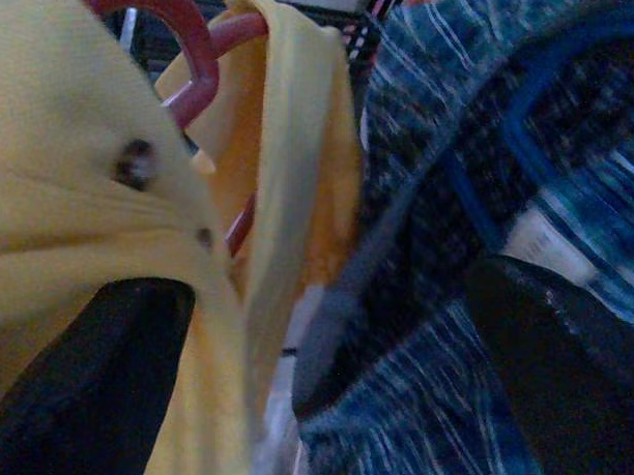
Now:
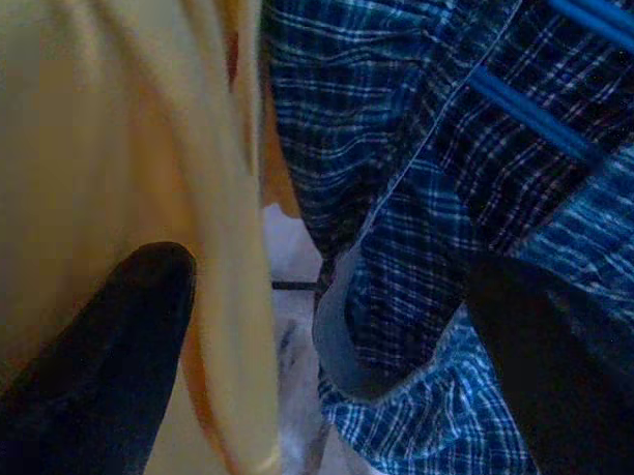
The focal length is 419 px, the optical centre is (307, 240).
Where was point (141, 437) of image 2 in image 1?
on the gripper
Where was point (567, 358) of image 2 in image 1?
on the gripper
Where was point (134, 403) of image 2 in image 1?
on the gripper
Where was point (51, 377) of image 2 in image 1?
on the gripper
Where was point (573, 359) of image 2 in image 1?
on the gripper
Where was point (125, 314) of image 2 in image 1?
on the gripper
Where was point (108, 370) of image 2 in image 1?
on the gripper
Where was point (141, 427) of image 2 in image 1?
on the gripper
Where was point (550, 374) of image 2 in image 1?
on the gripper
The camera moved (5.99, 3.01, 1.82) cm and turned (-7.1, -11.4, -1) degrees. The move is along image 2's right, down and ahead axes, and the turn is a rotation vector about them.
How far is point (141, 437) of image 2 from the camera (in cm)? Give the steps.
In image 1: it moves with the camera, so can't triangulate
Depth ≈ 7.6 cm
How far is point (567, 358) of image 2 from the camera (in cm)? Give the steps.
In image 1: it moves with the camera, so can't triangulate
Depth ≈ 7.2 cm
